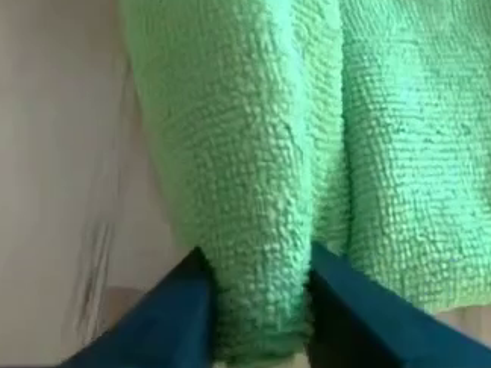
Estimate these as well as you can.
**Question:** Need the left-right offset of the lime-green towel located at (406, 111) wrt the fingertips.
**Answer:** 3.6 cm to the right

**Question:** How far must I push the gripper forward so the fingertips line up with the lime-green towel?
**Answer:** ~1.9 cm

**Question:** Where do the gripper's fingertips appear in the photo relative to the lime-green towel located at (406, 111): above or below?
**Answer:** below

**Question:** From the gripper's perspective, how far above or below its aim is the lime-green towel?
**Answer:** 3.1 cm up

